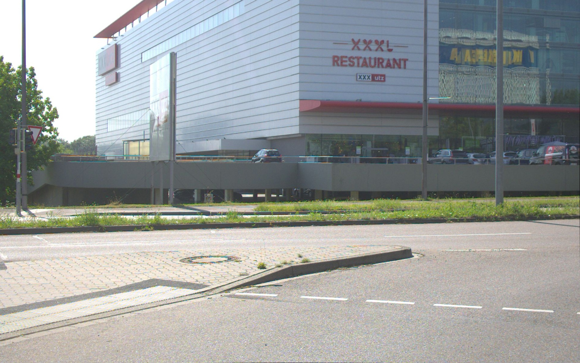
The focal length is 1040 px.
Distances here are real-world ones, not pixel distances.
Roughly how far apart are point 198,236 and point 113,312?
929cm

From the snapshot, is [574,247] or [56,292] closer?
[56,292]

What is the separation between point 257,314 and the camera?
987 cm

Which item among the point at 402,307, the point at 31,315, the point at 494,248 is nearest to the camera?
the point at 31,315

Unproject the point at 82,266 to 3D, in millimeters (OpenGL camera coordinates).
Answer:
(-2577, -1093, -12946)

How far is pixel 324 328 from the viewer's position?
911 centimetres

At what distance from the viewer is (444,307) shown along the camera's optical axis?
10.4m

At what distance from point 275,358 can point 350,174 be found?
40068 millimetres

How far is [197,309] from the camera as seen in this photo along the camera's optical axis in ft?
33.1

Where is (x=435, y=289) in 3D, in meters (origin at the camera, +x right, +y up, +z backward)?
(1.64, -1.24, -11.54)

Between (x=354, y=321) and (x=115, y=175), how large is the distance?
42187 millimetres

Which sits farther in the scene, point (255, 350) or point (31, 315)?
point (31, 315)

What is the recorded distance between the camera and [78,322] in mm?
9305

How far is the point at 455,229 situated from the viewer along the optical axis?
69.4 feet

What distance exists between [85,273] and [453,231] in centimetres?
973

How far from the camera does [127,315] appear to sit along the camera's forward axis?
977 centimetres

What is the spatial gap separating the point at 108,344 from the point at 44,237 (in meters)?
11.4

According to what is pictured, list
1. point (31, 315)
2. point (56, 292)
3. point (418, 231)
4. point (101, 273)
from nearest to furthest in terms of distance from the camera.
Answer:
point (31, 315)
point (56, 292)
point (101, 273)
point (418, 231)

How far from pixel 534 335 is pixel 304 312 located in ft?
7.35

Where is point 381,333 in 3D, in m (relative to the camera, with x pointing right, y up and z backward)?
(0.81, -1.33, -8.95)

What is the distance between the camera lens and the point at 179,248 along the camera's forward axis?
52.9 feet

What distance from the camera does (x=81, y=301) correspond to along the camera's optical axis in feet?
34.6

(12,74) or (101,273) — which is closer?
(101,273)
